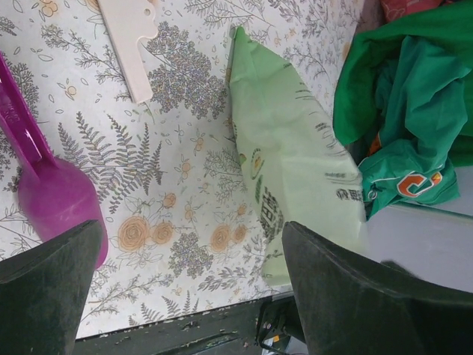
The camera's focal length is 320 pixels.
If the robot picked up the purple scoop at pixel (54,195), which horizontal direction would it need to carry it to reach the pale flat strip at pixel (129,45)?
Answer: right
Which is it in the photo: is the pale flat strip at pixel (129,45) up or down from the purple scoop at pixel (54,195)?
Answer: up
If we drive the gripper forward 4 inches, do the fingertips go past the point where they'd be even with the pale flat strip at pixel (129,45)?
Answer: no
